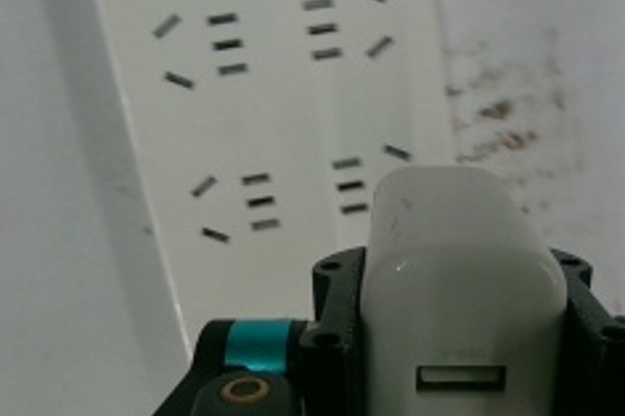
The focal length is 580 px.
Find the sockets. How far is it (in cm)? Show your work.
Pixel: (242, 205)
Edge pixels: (134, 147), (442, 70)
Apparent size = sqrt((442 - 134)^2 + (147 - 70)^2) = 317 px
True size ≈ 8.6 cm
Distance from the camera = focal length * true size / apparent size = 580 * 8.6 / 317 = 15.7 cm
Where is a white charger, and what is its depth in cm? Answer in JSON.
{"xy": [459, 353], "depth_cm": 8.6}
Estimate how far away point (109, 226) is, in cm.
18.6
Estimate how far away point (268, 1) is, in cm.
15.0
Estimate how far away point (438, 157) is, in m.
0.162
